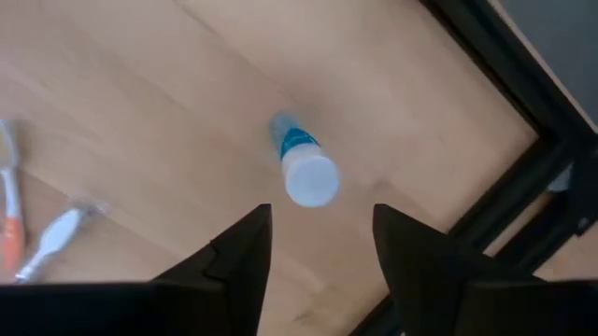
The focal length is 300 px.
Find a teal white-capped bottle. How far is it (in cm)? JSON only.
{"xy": [310, 171], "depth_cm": 12.1}
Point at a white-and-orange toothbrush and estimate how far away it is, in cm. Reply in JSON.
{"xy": [15, 248], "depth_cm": 19.9}
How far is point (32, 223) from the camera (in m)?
0.20
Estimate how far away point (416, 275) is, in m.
0.08
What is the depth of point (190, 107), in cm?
18.9
